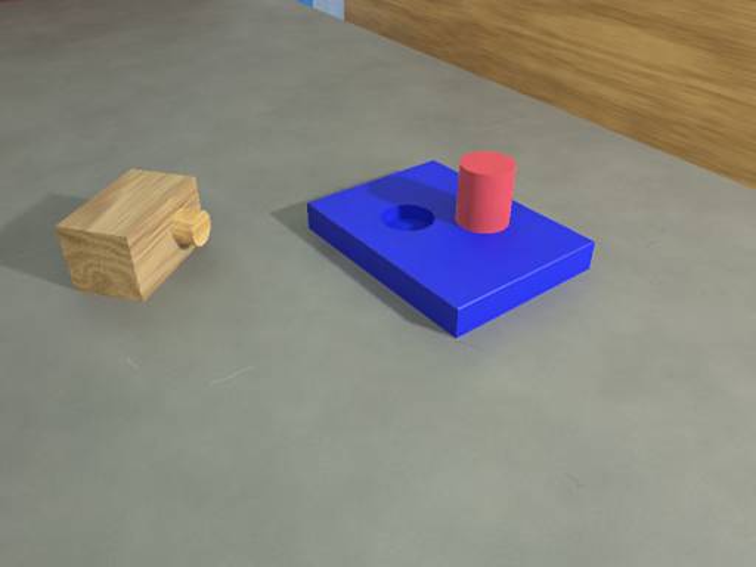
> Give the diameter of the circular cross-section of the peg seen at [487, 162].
1.1 in
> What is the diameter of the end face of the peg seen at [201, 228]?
0.7 in
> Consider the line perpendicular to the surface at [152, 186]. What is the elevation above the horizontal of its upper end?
90 deg
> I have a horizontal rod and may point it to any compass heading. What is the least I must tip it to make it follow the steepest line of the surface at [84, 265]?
90 deg
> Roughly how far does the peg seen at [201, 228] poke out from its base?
0.4 in
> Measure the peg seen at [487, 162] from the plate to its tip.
1.2 in
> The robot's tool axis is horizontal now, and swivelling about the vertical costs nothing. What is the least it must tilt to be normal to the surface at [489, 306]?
0 deg
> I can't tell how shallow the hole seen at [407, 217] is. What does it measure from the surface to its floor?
0.3 in
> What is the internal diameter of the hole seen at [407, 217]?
1.1 in
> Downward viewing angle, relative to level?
35 deg
